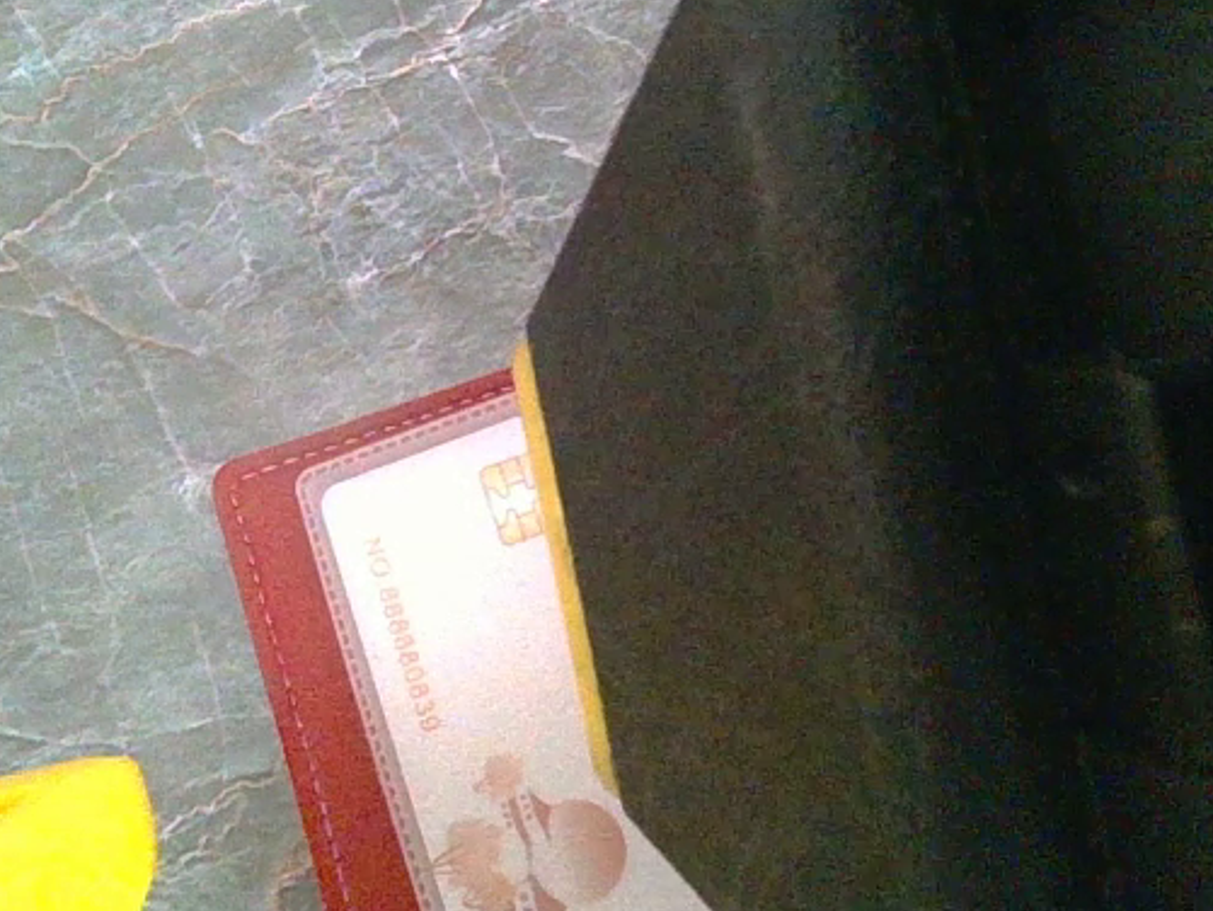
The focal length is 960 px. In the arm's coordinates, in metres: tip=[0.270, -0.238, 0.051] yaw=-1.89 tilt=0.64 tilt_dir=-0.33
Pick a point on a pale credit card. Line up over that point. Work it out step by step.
Pale credit card: at (550, 904)
Going straight down, the gripper lands at: (612, 781)
Error right in the image ≈ -0.008 m
Error up in the image ≈ -0.021 m
Image right, in the arm's axes = (cos(yaw), sin(yaw)) = (cos(-1.89), sin(-1.89)) = (-0.314, -0.949)
Image up, in the arm's axes = (-sin(yaw), cos(yaw)) = (0.949, -0.314)
Move = error right × image right + error up × image up = -0.008 × (-0.314, -0.949) + (-0.021) × (0.949, -0.314) = (-0.017, 0.014) m
New position = tip + move = (0.270, -0.238) + (-0.017, 0.014) = (0.253, -0.224) m
Length of the move = √((-0.017)² + 0.014²) = 0.022 m
Lined up before the move (within 0.02 m)? 0.022 ≥ 0.02, so no
